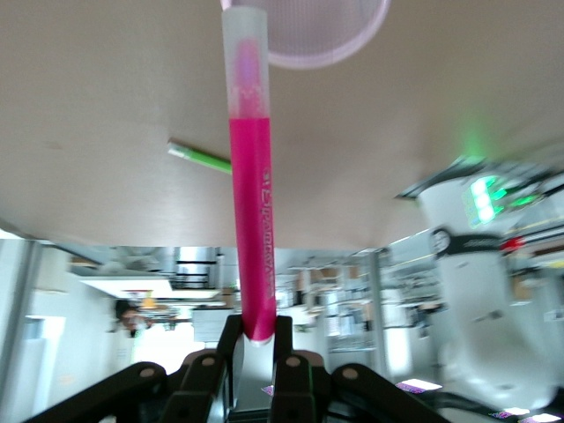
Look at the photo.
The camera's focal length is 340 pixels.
From where the picture was taken, the point at (388, 241) is about 1157 mm away.
Along the camera's viewing axis, the point at (193, 64) is 348 mm out.
The point at (189, 135) appears at a camera distance of 478 mm.
Relative to the camera, the point at (325, 179) sits at a depth of 639 mm.
